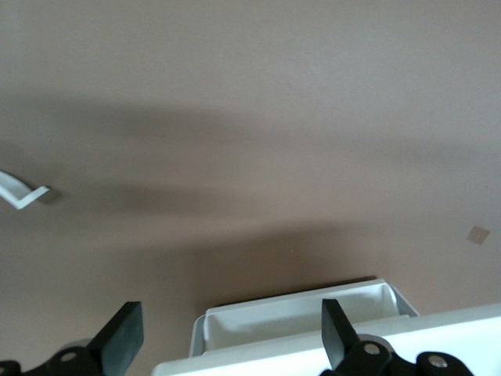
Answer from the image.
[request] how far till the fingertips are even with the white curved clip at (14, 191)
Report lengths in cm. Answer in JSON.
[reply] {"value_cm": 17.2}
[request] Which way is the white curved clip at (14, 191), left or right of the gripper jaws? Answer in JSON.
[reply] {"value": "left"}
